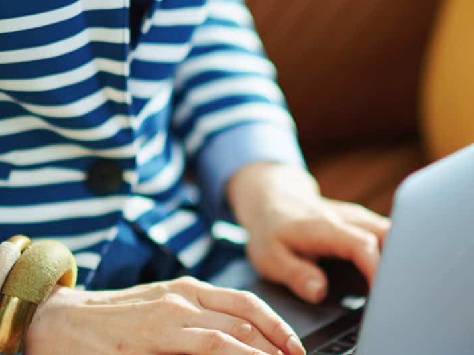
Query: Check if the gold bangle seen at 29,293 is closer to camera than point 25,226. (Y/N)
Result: Y
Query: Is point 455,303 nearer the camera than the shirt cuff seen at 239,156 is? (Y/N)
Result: Y
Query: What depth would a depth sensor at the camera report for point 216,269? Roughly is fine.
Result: 877 mm
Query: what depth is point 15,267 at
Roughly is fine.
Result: 670 mm
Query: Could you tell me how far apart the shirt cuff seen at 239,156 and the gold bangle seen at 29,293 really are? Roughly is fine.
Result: 294 mm
